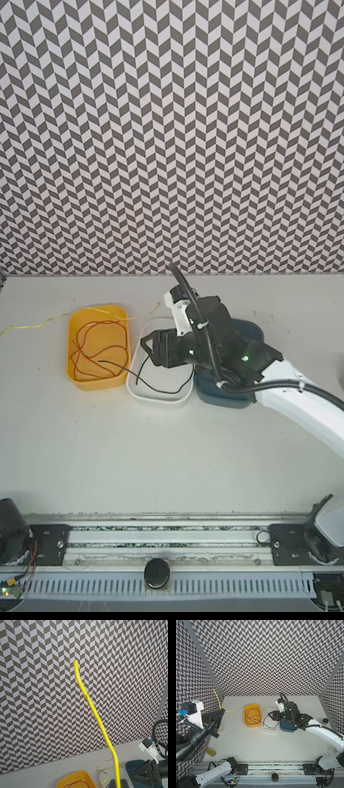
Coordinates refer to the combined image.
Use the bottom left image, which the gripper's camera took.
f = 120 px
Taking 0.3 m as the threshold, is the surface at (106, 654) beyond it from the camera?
Yes
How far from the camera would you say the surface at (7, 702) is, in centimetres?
64 cm
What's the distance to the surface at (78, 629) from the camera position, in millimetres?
595 mm
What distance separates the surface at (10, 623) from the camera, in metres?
0.55 m
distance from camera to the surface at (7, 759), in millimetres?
742 mm
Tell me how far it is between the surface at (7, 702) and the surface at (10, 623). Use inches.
11 in
